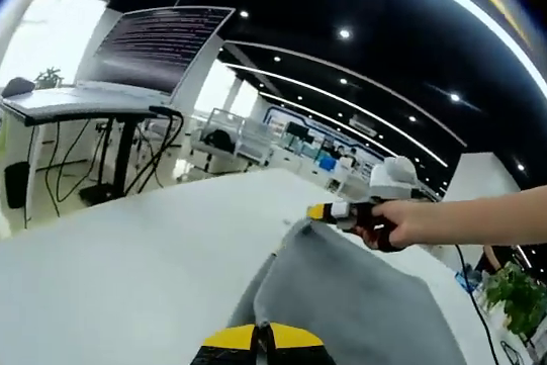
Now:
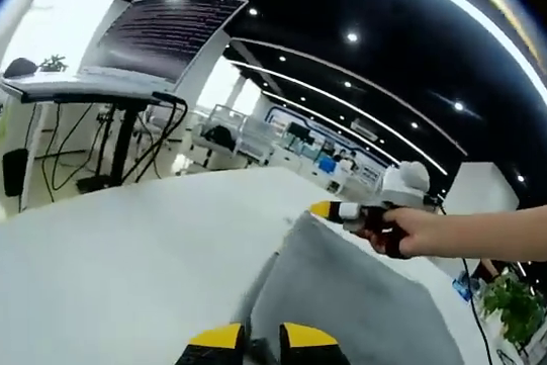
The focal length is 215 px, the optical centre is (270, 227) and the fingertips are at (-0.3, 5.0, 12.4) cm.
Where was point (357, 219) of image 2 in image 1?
[348, 217]
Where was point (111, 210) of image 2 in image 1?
[115, 222]
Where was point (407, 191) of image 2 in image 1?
[394, 185]
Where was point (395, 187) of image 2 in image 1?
[382, 182]
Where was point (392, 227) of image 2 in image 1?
[383, 223]
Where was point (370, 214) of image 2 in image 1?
[360, 211]
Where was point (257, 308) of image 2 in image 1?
[255, 308]
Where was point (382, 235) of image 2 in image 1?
[375, 231]
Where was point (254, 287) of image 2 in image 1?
[251, 288]
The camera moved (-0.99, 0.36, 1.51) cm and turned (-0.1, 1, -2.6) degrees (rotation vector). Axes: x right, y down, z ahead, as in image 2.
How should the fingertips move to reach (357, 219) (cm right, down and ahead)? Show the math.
Match in image 1: (348, 217)
Lens distortion: too large to triangulate
Estimated depth ≈ 30.2 cm
Right of the camera ≈ 12.9 cm
Down from the camera ≈ -1.1 cm
Offset = (right, down, depth) − fingertips = (12.9, -1.1, 30.2) − (-0.3, 5.0, 12.4) = (13.2, -6.1, 17.8) cm
Would closing now pinch that exact spot? no
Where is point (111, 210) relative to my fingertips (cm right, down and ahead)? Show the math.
Match in image 1: (115, 222)
Lens distortion: too large to triangulate
Estimated depth ≈ 17.7 cm
Right of the camera ≈ -16.5 cm
Down from the camera ≈ -1.7 cm
Offset = (right, down, depth) − fingertips = (-16.5, -1.7, 17.7) − (-0.3, 5.0, 12.4) = (-16.2, -6.7, 5.3) cm
Would closing now pinch that exact spot? no
